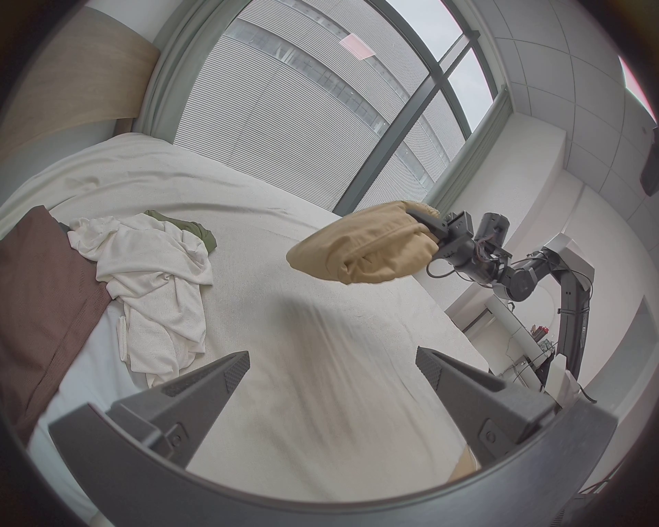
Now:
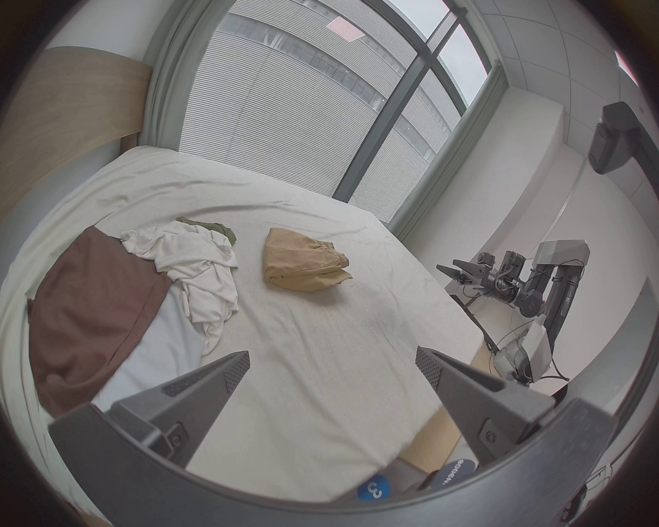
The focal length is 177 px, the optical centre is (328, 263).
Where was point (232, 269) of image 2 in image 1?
[202, 287]
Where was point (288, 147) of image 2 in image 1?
[291, 153]
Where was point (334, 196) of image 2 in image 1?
[333, 211]
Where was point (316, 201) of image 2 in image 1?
[315, 213]
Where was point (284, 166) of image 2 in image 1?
[285, 173]
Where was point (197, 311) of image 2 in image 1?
[136, 354]
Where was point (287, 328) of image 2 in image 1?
[279, 381]
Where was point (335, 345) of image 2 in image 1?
[344, 402]
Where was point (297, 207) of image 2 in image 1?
[295, 217]
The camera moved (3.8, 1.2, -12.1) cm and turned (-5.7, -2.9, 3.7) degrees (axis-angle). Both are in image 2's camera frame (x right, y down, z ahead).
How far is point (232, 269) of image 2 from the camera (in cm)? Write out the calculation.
In image 1: (202, 287)
Lens distortion: too large to triangulate
Depth by eye: about 39.5 cm
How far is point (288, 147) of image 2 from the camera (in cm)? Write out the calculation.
In image 1: (291, 153)
Lens distortion: too large to triangulate
Depth by eye: about 112.4 cm
